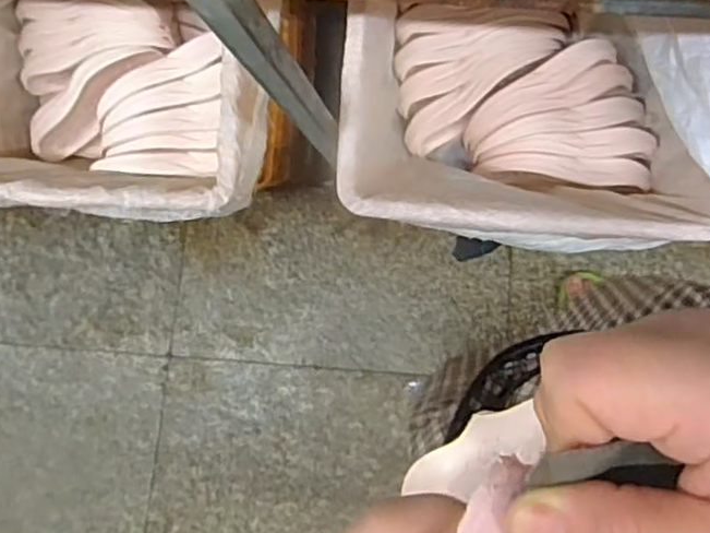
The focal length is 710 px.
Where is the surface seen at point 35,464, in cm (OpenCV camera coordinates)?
(-56.9, 34.4, 145.9)

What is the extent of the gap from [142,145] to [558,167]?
2.108ft

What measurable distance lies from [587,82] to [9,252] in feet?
3.728

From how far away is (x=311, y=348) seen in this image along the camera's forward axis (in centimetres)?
137.5

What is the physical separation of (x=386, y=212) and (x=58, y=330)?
86.9cm

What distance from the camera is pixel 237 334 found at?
139.9cm

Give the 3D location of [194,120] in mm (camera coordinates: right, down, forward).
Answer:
(-231, -222, 1075)

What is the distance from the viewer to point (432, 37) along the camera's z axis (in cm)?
108.1

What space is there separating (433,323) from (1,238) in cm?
85.4

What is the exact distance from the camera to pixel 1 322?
1.473 m

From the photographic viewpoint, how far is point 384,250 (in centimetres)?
134.5

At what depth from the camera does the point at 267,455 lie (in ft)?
4.538

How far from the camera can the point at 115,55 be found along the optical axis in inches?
43.82

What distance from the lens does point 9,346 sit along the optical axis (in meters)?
1.466

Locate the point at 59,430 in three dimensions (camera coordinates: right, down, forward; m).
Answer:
(-0.530, 0.286, 1.454)

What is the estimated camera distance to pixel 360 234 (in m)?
1.355

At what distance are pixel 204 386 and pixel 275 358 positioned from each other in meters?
0.140
